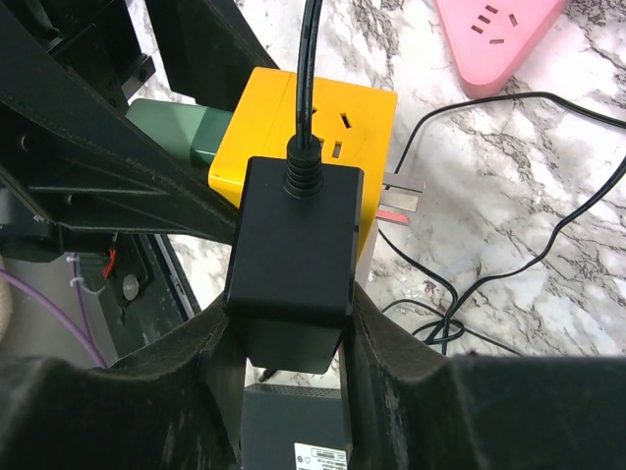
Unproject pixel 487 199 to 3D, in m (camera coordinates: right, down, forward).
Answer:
(0.115, -0.024, 0.252)

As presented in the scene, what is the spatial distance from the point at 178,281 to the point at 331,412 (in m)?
0.23

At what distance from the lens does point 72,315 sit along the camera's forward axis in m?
0.53

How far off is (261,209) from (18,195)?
98 mm

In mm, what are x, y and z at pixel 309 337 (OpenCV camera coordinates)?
(-1, 27, 100)

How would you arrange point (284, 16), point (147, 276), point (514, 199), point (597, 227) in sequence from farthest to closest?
point (147, 276), point (284, 16), point (514, 199), point (597, 227)

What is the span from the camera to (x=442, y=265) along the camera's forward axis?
266 millimetres

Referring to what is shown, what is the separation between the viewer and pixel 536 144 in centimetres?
23.8

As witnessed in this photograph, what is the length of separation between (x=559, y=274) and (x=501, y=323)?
4.6 cm

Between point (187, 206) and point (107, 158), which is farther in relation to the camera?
point (187, 206)

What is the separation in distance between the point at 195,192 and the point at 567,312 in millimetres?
221

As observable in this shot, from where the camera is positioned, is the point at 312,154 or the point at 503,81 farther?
the point at 503,81

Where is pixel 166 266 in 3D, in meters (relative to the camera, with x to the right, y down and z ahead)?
(-0.164, 0.036, 0.432)

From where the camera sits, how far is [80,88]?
0.11 meters

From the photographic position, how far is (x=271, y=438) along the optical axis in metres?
0.31

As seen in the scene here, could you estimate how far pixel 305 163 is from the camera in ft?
0.31

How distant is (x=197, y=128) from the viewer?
146mm

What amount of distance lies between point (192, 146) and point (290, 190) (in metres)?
0.06

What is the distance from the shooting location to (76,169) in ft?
0.45

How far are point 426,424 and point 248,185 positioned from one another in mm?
72

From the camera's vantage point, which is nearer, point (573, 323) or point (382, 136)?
point (382, 136)

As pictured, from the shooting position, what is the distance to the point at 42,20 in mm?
125

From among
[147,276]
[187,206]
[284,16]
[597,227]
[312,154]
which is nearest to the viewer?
[312,154]
